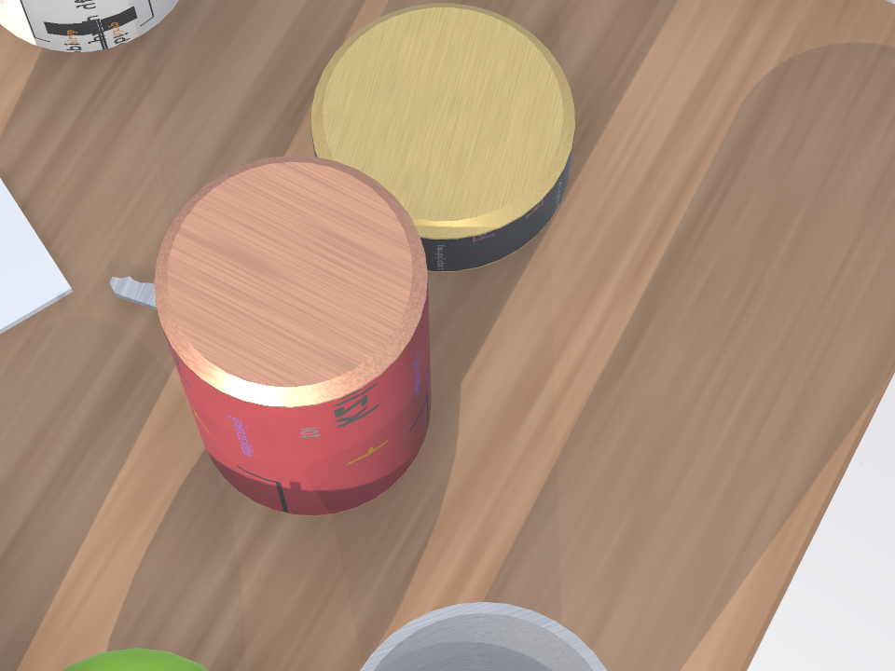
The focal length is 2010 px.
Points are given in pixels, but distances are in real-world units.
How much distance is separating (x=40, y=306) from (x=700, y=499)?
22.1 centimetres

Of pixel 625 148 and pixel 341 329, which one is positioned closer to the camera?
pixel 341 329

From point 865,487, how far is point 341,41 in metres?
0.961

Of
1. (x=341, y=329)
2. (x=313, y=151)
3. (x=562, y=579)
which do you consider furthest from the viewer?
(x=313, y=151)

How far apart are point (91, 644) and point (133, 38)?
0.208m

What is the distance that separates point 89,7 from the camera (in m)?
0.658

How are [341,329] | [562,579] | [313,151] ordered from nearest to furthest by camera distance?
[341,329], [562,579], [313,151]

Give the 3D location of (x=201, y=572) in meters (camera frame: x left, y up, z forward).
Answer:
(0.076, -0.074, 0.622)

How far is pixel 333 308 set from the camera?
1.758 ft

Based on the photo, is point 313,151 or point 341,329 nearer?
point 341,329

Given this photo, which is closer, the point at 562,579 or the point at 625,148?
the point at 562,579

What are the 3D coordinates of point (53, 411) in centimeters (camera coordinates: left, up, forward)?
(12.6, -2.4, 64.2)

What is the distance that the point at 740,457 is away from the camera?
0.636 m

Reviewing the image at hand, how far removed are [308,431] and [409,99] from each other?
14.1 cm

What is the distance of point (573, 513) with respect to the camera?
629mm

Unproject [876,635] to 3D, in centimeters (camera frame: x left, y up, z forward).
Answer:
(-32.3, -22.6, 151.2)

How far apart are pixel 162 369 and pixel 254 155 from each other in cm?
8.1

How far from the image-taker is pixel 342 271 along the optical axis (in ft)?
1.770

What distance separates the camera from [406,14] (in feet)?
2.148

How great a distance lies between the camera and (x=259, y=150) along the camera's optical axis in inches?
26.60

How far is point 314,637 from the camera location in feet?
2.017

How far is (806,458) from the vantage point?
636 millimetres

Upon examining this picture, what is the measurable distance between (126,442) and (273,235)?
0.125 m
